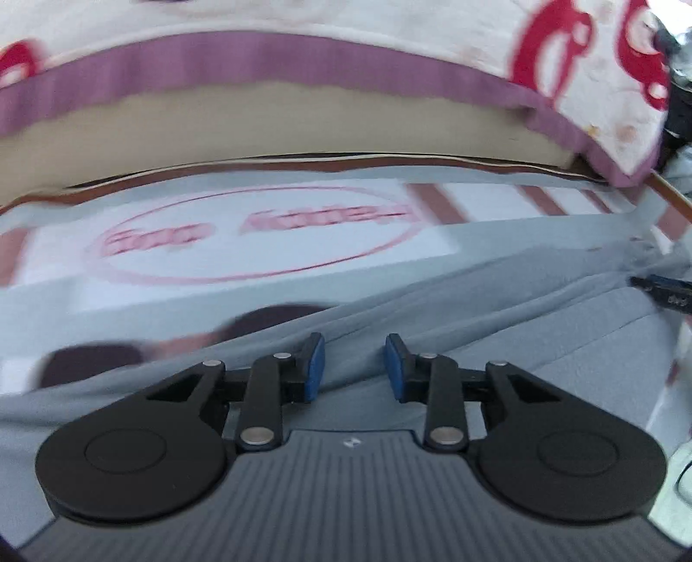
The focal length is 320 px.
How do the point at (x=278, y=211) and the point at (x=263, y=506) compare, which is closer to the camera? point at (x=263, y=506)
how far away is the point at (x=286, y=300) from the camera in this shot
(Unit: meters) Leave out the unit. 0.190
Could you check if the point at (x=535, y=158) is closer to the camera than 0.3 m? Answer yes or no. No
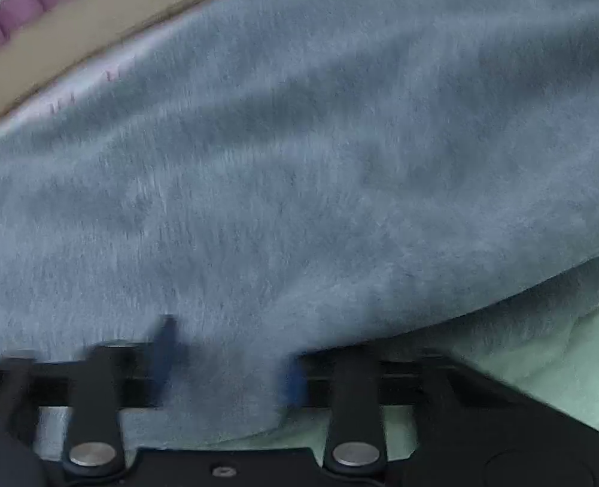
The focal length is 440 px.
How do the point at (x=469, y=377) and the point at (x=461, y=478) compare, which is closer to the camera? point at (x=461, y=478)
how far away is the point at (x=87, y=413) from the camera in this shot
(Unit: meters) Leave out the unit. 0.064
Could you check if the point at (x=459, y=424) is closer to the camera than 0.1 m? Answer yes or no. Yes
